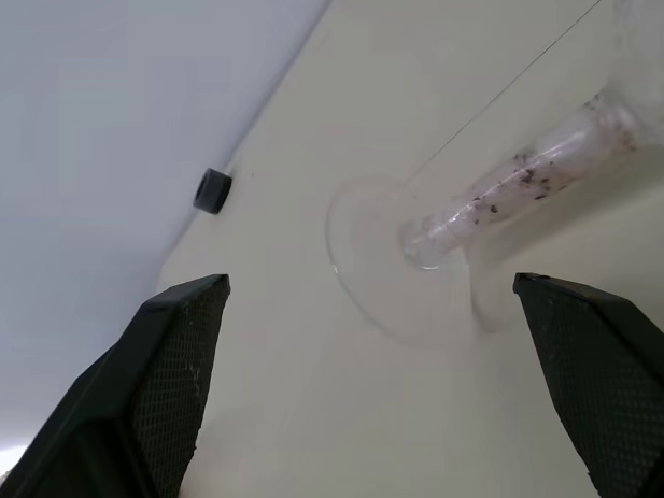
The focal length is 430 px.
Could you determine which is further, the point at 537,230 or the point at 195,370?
the point at 537,230

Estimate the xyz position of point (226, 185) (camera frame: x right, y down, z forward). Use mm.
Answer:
(-152, -91, 612)

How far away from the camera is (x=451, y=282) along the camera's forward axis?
0.630 feet

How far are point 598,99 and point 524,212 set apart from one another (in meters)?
0.05

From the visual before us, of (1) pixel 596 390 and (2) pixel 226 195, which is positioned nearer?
(1) pixel 596 390

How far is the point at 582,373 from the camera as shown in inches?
2.99

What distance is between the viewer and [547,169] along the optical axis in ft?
0.48

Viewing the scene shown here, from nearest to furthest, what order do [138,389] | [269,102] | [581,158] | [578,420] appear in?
[138,389] < [578,420] < [581,158] < [269,102]

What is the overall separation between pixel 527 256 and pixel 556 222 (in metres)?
0.02

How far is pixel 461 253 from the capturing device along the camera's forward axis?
0.19m

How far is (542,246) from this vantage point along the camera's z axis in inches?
6.21

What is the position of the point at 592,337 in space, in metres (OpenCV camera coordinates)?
(0.045, 0.015, 0.072)

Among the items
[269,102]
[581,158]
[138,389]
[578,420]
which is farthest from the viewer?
[269,102]

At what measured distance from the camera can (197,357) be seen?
78 millimetres

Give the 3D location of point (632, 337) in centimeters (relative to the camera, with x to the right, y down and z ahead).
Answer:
(4.7, 1.4, 6.6)

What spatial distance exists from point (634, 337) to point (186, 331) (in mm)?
73

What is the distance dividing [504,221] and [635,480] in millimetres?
121

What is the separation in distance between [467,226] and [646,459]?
126 mm

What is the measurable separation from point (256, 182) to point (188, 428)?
0.46m

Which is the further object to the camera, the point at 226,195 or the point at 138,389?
the point at 226,195

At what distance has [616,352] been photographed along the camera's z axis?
67mm

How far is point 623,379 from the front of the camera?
66mm

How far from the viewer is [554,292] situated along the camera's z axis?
0.09m
